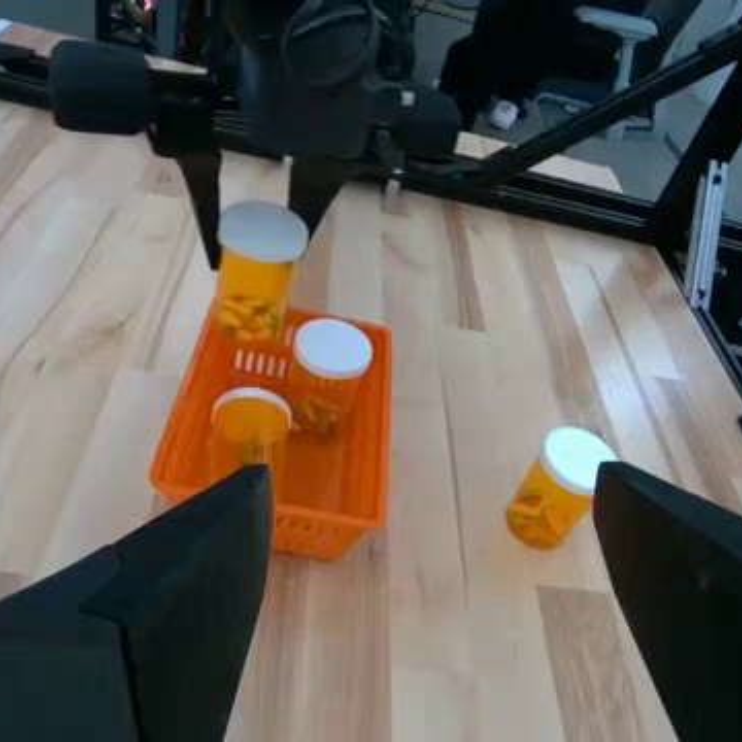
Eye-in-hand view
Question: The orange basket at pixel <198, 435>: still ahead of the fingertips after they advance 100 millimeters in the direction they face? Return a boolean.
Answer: true

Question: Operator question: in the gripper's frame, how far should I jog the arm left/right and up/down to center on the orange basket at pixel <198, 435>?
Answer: You'd move 4.4 inches left and 4.0 inches down.

